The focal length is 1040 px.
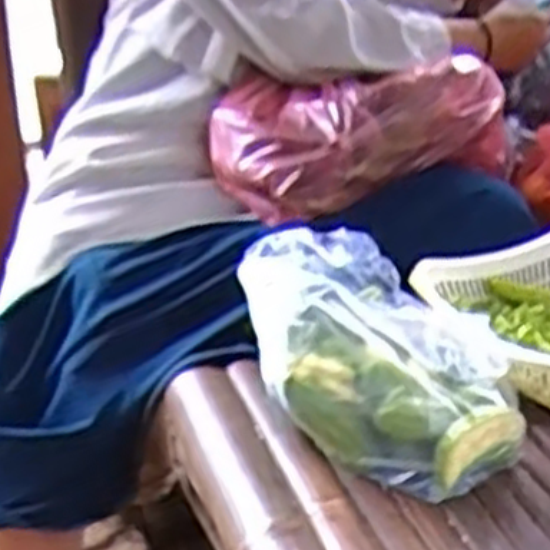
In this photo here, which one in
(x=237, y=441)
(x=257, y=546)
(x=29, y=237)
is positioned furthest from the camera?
(x=29, y=237)

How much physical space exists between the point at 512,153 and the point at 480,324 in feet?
1.601

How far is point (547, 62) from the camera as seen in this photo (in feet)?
4.503

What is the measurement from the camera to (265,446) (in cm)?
88.9

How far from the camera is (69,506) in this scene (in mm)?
1142

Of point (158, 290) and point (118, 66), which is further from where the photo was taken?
point (118, 66)

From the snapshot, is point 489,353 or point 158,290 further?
point 158,290

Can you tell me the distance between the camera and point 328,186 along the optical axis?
1119 millimetres

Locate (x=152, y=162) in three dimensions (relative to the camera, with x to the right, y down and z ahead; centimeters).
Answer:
(-14.0, -12.9, 124.3)

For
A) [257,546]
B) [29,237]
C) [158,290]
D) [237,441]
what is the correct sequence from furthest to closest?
1. [29,237]
2. [158,290]
3. [237,441]
4. [257,546]

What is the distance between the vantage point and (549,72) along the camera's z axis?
1378mm

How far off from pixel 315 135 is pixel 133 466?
1.309 feet

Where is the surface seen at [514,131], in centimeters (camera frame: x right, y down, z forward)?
(30.2, -18.1, 130.1)

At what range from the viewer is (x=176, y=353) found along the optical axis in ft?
3.498

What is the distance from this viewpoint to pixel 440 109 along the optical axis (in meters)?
1.142

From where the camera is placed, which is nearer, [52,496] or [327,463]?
[327,463]

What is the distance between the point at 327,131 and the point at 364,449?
0.399 meters

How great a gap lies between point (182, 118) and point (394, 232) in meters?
0.297

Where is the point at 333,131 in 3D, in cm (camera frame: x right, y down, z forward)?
(6.2, -15.1, 110.7)

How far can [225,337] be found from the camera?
1059mm

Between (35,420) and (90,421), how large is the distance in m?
0.081

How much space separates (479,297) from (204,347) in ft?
0.947

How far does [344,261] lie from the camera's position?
96.8cm
